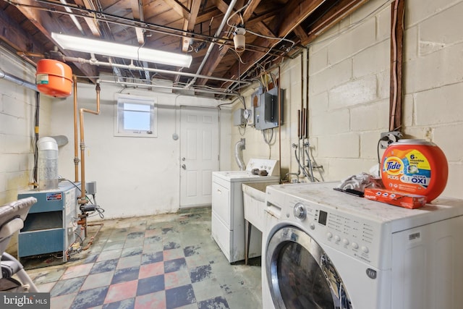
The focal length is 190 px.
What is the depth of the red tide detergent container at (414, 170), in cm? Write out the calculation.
Edge pixels: (379, 170), (448, 170)
True span ≈ 26.7 cm
Span in pixels = 448 − 379 = 69 px
Distance from the camera = focal length × true span ÷ span in pixels = 190 × 26.7 ÷ 69 = 73.5 cm
